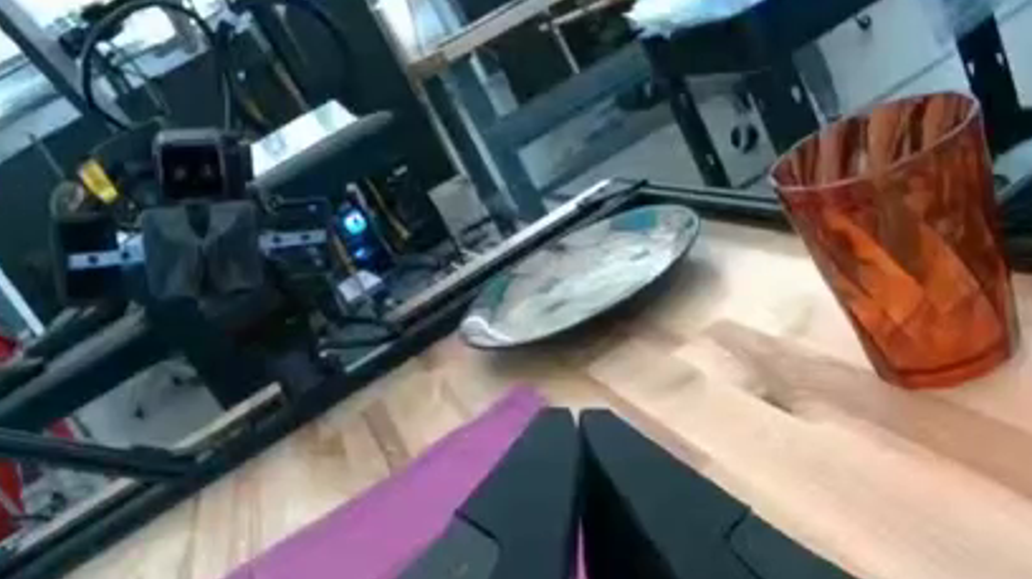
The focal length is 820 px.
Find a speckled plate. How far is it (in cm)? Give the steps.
Location: (600, 264)
Opposite edges: (461, 335), (697, 217)
Span in the image = √((697 - 461)² + (335 - 217)²) = 264 px
True span ≈ 21.6 cm
Depth = focal length · true span / span in the image = 820 · 21.6 / 264 = 67.1 cm
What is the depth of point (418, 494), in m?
0.506
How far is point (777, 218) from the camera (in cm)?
64.4
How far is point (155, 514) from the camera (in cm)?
72.8
